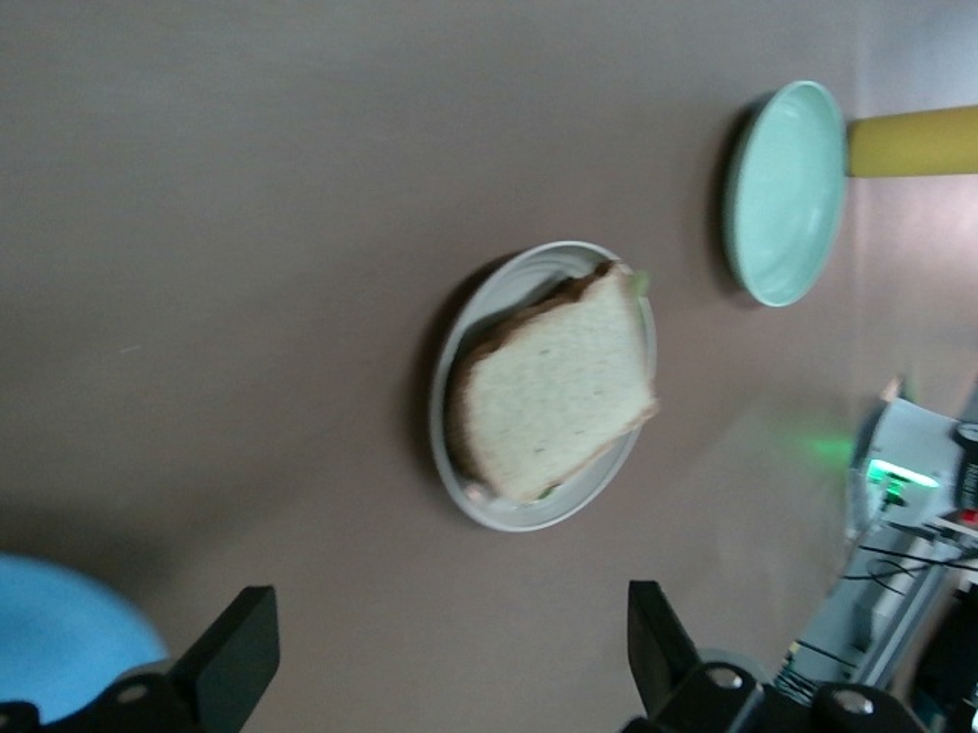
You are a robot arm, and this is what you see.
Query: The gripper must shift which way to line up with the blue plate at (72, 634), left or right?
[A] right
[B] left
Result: [B] left
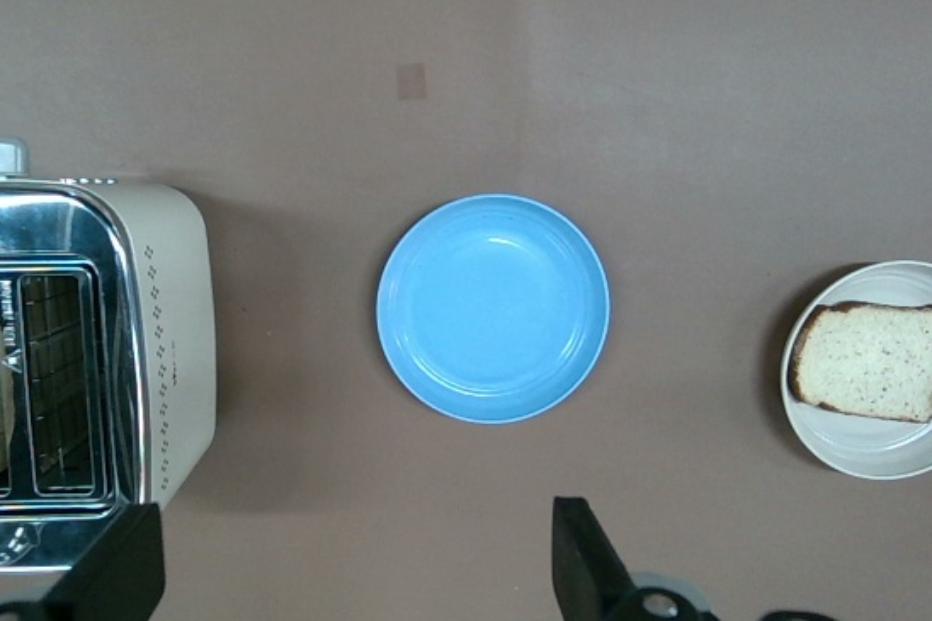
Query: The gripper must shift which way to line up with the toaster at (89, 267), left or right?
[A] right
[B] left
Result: [B] left
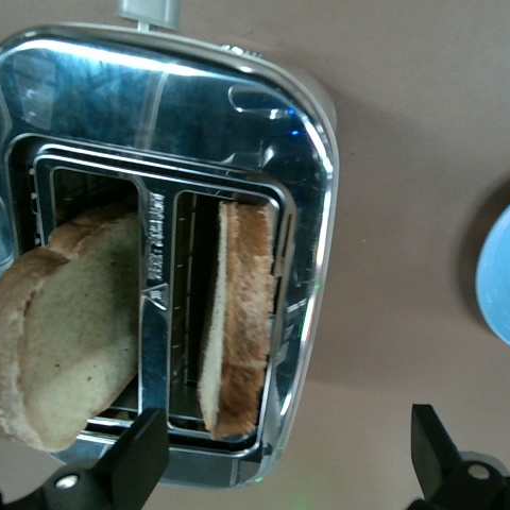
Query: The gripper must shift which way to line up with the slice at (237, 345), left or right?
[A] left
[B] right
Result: [A] left
